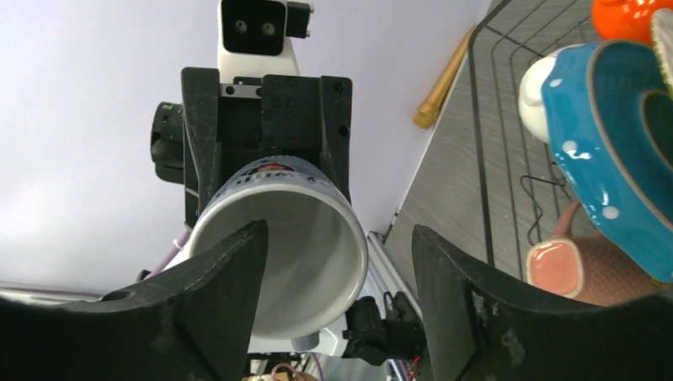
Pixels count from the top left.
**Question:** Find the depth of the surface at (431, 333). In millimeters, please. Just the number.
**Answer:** 115

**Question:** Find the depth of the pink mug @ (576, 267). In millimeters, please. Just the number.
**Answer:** 264

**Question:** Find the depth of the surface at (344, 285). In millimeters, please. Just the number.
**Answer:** 150

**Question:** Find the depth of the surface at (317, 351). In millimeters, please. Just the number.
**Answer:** 554

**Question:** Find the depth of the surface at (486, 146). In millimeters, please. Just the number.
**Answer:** 577

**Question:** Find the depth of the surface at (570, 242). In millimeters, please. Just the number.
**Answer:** 274

